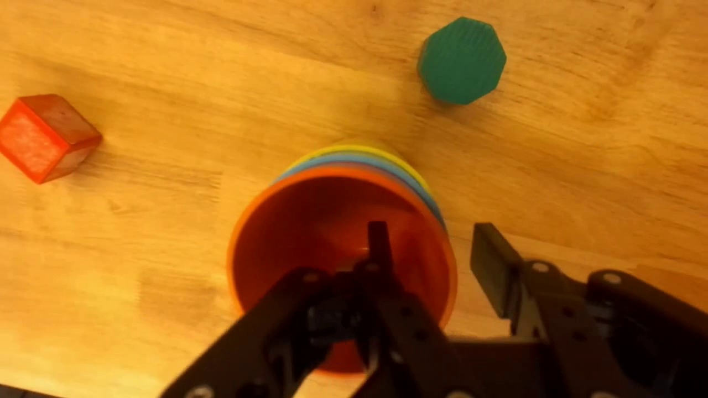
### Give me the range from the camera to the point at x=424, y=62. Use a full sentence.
The camera is separated from the point at x=424, y=62 by 194 mm.

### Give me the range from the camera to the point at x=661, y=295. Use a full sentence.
The camera is separated from the point at x=661, y=295 by 112 mm.

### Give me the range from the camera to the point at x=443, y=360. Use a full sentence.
The camera is separated from the point at x=443, y=360 by 78 mm.

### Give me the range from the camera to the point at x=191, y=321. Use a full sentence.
The camera is separated from the point at x=191, y=321 by 300 mm.

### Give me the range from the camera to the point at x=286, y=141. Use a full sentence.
The camera is separated from the point at x=286, y=141 by 249 mm.

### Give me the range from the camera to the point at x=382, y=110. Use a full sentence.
The camera is separated from the point at x=382, y=110 by 238 mm.

